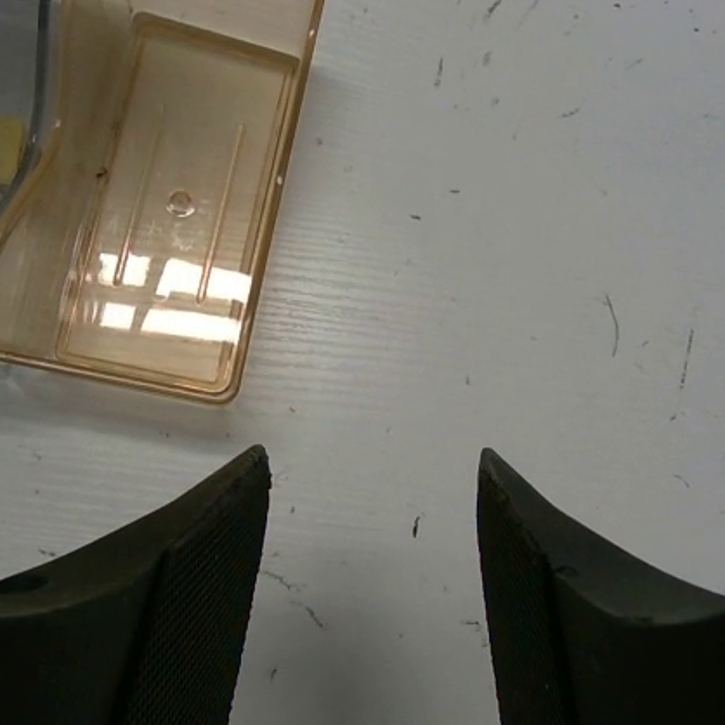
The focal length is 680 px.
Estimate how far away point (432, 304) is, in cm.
29.2
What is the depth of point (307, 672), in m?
0.267
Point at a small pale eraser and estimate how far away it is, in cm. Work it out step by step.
Location: (4, 134)
Edges: (0, 184), (5, 117)
Span in the image = √((5 − 0)² + (184 − 117)²) = 67 px
Real span ≈ 2.4 cm
Distance = focal length × real span / span in the image = 680 × 2.4 / 67 = 24.4 cm
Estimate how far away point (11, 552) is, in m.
0.248
